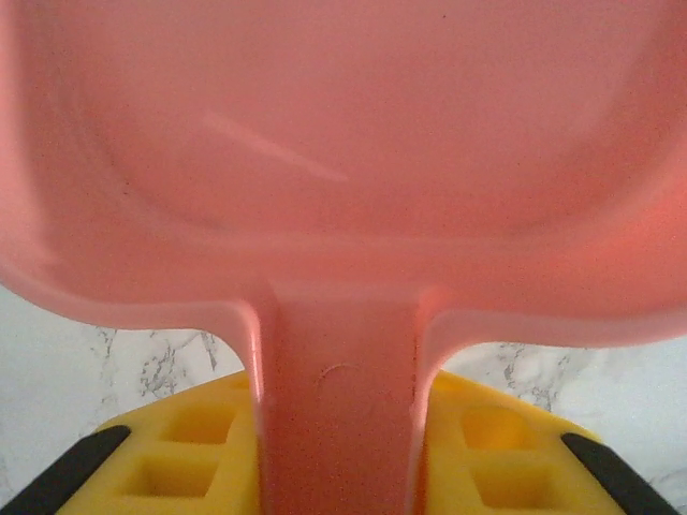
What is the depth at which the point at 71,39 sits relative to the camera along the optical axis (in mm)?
91

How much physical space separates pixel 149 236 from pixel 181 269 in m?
0.016

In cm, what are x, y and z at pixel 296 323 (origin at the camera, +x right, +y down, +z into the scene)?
(-0.7, 1.1, 6.7)

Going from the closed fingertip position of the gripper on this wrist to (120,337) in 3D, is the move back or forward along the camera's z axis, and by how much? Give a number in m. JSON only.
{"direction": "forward", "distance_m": 0.051}

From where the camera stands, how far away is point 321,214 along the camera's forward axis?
10.2 cm

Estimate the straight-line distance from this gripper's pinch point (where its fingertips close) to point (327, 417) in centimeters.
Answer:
3.3

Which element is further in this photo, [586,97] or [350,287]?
[586,97]

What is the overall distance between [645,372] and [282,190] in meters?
0.117

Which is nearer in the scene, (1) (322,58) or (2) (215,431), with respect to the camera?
(2) (215,431)

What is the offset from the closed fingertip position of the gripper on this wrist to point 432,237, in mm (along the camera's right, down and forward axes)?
(20, -34, 4)

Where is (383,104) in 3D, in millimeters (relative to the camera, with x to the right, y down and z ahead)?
(9, -34, 95)

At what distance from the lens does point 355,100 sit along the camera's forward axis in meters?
0.095

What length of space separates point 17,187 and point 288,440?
67 mm

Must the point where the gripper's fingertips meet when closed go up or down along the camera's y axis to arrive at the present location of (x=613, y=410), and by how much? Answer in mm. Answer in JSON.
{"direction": "down", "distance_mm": 19}

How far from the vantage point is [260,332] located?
6.4 cm

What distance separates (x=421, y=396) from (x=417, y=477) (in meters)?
0.012

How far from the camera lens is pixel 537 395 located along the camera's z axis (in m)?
0.132

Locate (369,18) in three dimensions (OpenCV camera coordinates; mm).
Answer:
(6, -50, 89)

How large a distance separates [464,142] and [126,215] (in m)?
0.078

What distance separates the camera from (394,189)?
0.099 meters

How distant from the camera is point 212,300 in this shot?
0.219 ft

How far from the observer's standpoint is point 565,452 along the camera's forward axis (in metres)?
0.061

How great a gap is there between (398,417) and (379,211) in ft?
0.170

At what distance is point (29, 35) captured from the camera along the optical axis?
84 mm

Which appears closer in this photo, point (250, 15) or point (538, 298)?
point (538, 298)
